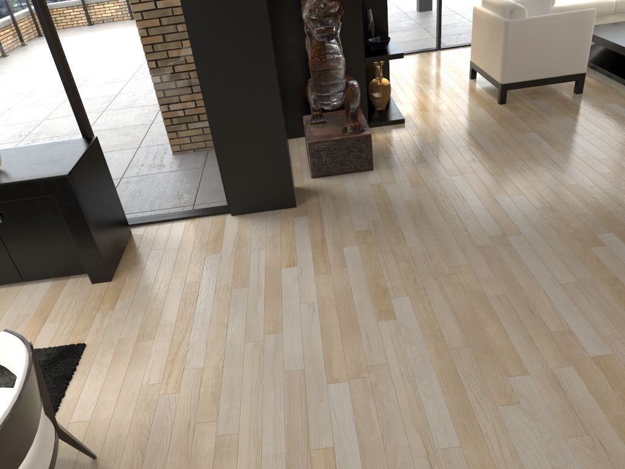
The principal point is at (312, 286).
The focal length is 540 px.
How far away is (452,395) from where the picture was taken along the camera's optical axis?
2359 millimetres

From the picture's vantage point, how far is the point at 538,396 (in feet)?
7.54

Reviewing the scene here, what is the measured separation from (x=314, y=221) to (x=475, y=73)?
11.2 feet

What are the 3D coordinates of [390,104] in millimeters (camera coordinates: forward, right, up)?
(5514, 803, 1862)

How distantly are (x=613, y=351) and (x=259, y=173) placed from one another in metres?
2.47

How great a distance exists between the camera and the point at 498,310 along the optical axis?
2.78 metres

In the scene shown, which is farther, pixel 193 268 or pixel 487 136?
pixel 487 136

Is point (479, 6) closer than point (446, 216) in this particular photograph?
No

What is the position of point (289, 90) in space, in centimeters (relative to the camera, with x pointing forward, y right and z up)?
(490, -21, 178)

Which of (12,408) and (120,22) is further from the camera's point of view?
(120,22)

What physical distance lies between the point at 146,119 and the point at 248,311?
5.29 ft

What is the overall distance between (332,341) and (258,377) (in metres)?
0.42

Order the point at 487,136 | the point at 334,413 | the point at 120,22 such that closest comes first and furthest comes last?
the point at 334,413
the point at 120,22
the point at 487,136

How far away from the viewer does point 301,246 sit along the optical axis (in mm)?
3529

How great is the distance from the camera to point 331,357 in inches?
104

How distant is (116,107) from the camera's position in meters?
3.60

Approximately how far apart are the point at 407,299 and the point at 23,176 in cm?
229

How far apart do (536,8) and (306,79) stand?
2.72 metres

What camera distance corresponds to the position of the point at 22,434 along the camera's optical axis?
1730 mm

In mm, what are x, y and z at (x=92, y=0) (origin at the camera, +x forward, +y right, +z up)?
(3230, -1319, 1709)

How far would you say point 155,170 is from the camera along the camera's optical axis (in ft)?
12.7

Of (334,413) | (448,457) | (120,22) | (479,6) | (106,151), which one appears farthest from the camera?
(479,6)

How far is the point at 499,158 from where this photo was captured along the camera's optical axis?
14.0ft
